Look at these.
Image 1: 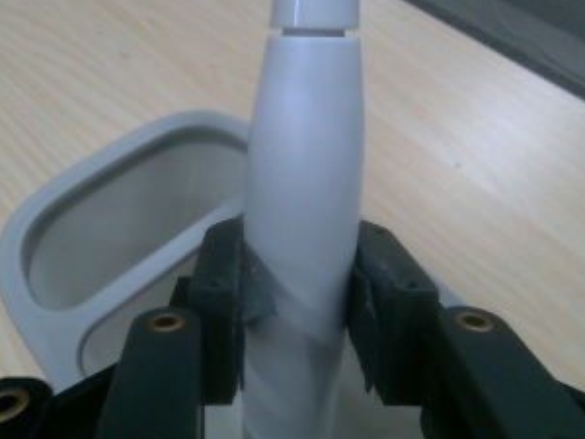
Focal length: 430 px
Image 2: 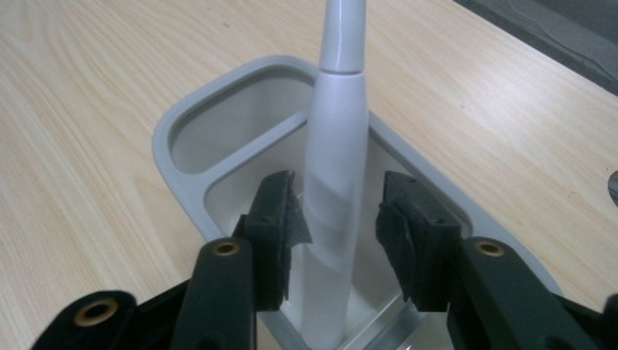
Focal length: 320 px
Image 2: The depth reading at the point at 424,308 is 76 mm.
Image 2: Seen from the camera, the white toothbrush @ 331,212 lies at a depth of 96 mm.
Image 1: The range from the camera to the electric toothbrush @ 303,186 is 83 mm.
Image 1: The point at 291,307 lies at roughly 89 mm from the camera.
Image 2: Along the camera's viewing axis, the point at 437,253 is 72 mm out.
